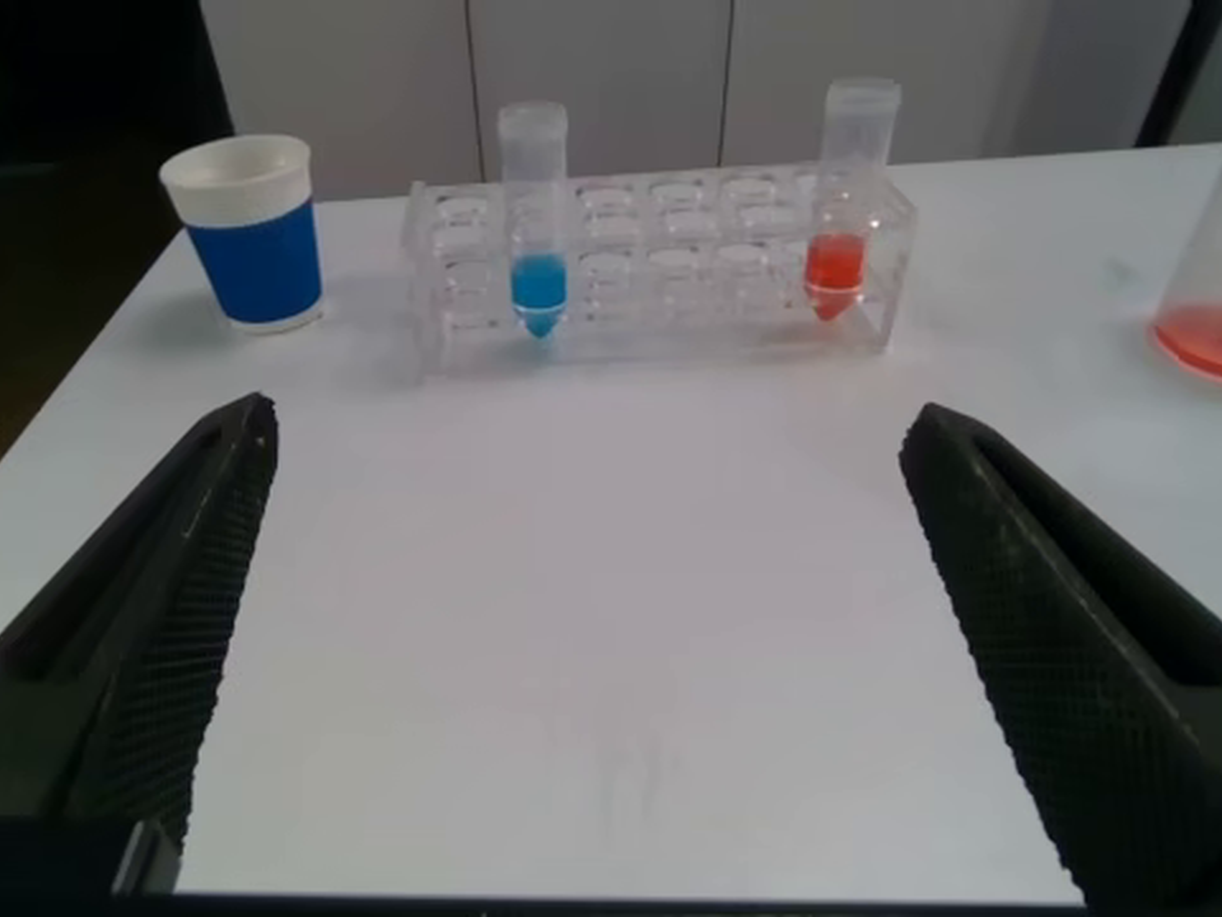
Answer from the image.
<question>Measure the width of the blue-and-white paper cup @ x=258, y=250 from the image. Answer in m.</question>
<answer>0.063 m.</answer>
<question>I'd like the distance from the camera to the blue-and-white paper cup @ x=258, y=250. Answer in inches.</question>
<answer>17.2 in.</answer>
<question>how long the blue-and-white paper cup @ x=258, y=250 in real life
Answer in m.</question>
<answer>0.108 m.</answer>
